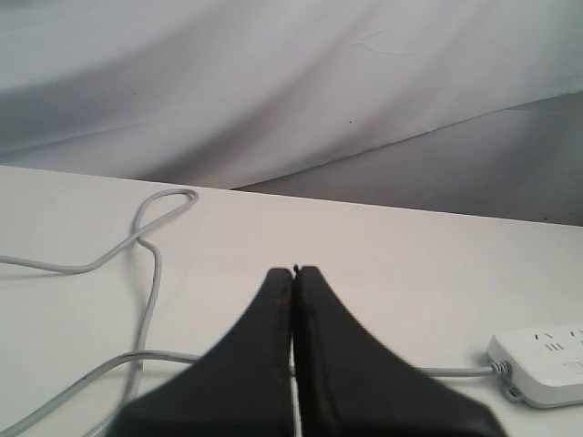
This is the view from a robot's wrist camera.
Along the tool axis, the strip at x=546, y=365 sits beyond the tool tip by 21 centimeters.
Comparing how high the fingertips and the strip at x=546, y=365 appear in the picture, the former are higher.
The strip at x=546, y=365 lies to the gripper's right.
